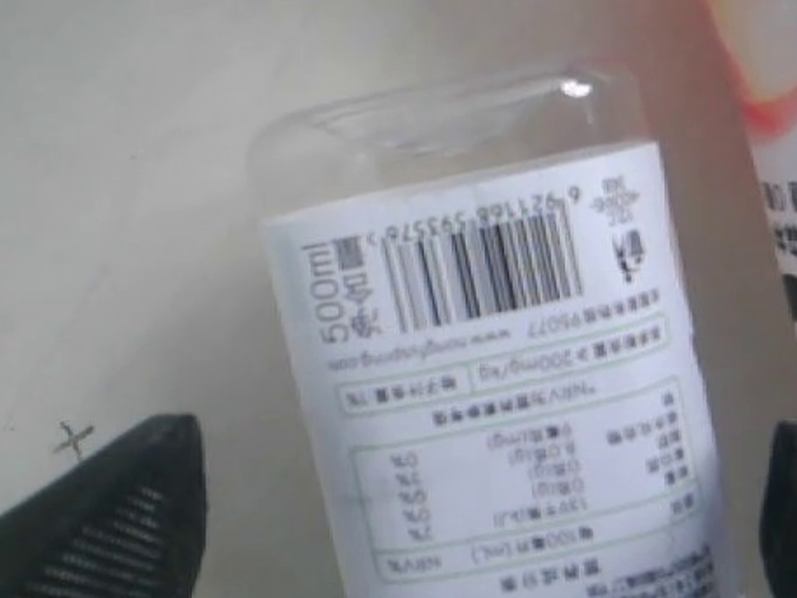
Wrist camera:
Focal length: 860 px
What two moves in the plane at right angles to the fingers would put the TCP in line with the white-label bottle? 0.4 centimetres right, then 0.6 centimetres up
